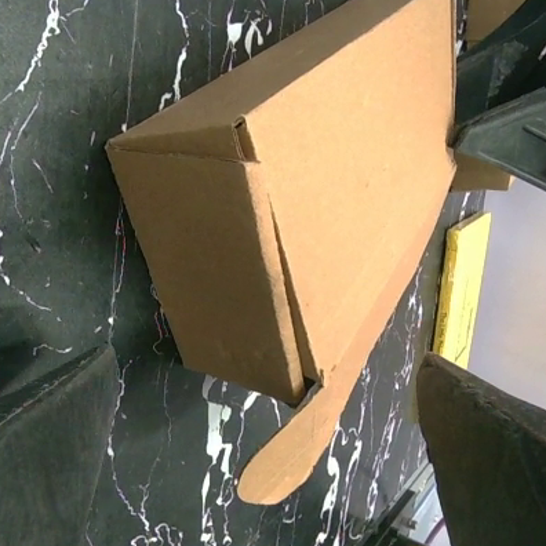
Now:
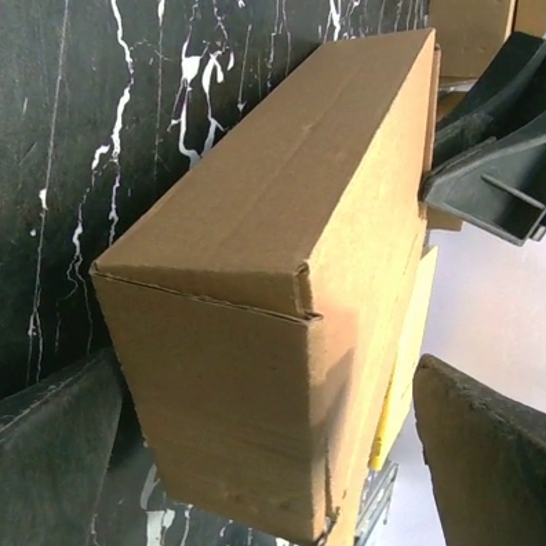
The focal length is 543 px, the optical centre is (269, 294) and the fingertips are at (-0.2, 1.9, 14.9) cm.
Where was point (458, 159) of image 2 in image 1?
[498, 110]
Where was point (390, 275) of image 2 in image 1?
[403, 199]
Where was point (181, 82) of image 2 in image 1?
[227, 44]
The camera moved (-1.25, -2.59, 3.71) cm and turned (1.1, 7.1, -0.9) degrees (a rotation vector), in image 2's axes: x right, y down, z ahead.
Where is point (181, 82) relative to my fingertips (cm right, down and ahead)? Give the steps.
Match in image 1: (227, 44)
Lens distortion: small
Corrected for the turn = (227, 44) rotated by (-1.1, -7.1, 0.9) degrees = (163, 51)
Parallax in y = 51 - 82 = -31 px
Pixels from centre = 51 - 294 = -243 px
Depth = (focal length * move down - pixels from centre * move ahead) / parallax = (543 * (-2.59) - (-243) * 3.71) / (-31) = (-1406.37 - (-901.53)) / (-31) = -504.84 / (-31) = 16.3 cm
Right of the camera = (x - centre x) * depth / focal length = (181 - 269) * 16.3 / 543 = -2.6 cm
Down from the camera = (y - centre y) * depth / focal length = (82 - 294) * 16.3 / 543 = -6.4 cm
Offset = (right, down, depth) - fingertips = (-2.6, -6.4, 16.3) - (-0.2, 1.9, 14.9) = (-2.4, -8.3, 1.4) cm
Between the fingers? no
